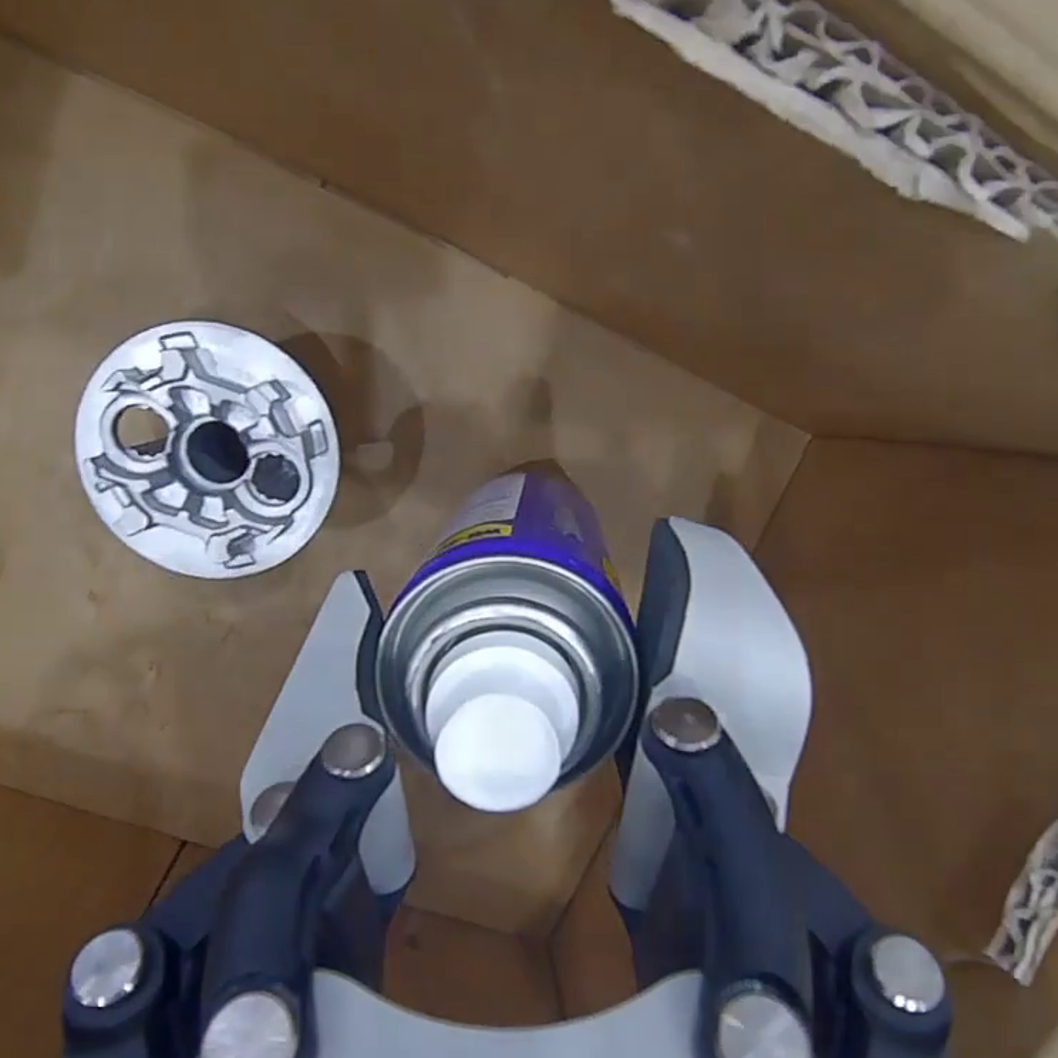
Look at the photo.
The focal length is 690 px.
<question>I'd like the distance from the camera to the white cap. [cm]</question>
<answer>8.9 cm</answer>
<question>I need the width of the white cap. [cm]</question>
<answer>2.0 cm</answer>
